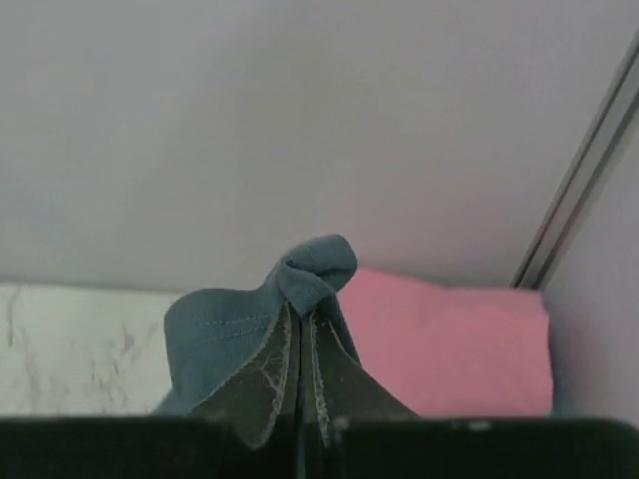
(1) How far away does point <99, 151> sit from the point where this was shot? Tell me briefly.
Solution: 57.8 cm or so.
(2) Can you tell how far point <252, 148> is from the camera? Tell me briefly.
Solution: Estimated at 57.1 cm.
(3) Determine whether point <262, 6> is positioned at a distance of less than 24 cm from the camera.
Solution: No
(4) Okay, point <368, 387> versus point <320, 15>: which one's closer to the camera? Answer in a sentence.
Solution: I'd say point <368, 387>.
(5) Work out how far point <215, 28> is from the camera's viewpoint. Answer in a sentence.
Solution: It's about 48.1 cm away.
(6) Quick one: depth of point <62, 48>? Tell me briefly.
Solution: 49.8 cm, roughly.
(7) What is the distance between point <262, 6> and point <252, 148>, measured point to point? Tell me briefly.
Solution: Somewhere around 15.0 cm.
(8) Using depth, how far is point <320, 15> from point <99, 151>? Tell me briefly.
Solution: About 28.2 cm, straight-line.
